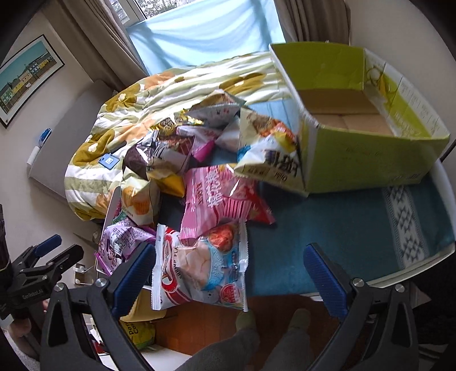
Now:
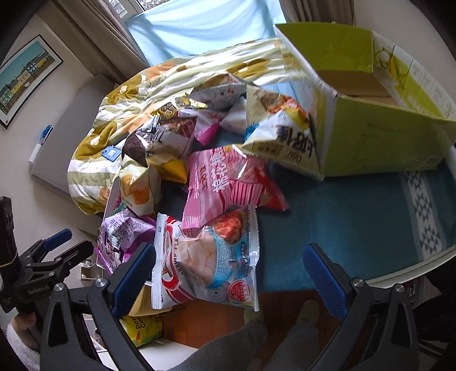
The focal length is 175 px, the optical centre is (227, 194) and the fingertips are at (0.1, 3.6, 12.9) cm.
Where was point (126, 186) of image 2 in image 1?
[128, 197]
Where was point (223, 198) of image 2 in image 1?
[217, 212]
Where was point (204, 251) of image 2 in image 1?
[199, 258]
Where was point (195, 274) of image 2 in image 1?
[192, 278]
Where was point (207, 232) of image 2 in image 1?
[202, 242]
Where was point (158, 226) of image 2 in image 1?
[158, 235]
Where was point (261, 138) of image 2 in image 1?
[251, 161]
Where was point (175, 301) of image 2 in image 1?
[174, 302]
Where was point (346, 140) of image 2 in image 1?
[328, 162]
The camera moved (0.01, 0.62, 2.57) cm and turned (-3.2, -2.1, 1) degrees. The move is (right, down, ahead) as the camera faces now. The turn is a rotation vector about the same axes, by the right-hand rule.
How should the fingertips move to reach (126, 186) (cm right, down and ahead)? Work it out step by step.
Match in image 1: (128, 197)
Lens distortion: large, but it has little effect on this depth
Without the rotation = (128, 197) rotated by (3.2, 2.1, -1) degrees = (136, 189)
Parallax in x = 136 - 126 = 10 px
Pixels from centre = 136 - 227 = -91 px
Depth = (focal length * move right - pixels from centre * move ahead) / parallax = (175 * 0.01 - (-91) * 2.57) / 10 = (1.75 - (-233.87)) / 10 = 235.62 / 10 = 23.6 cm
Right of the camera ~ -15.5 cm
Down from the camera ~ -1.2 cm
Offset = (right, down, depth) - fingertips = (-15.5, -1.2, 23.6) - (0.1, 3.6, 12.9) = (-15.6, -4.8, 10.7) cm
Between the fingers? no
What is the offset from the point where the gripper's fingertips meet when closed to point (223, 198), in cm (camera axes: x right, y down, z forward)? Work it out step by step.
Match in image 1: (217, 212)
Lens distortion: small
Without the rotation = (217, 212) rotated by (3.2, 2.1, -1) degrees = (224, 202)
Parallax in y = 202 - 198 = 4 px, too small to triangulate
Depth by eye ~ 18.9 cm
Right of the camera = (x - centre x) * depth / focal length = (223 - 227) * 18.9 / 175 = -0.4 cm
Down from the camera = (y - centre y) * depth / focal length = (198 - 194) * 18.9 / 175 = 0.4 cm
Offset = (right, down, depth) - fingertips = (-0.4, 0.4, 18.9) - (0.1, 3.6, 12.9) = (-0.5, -3.2, 6.0) cm
Between the fingers? no
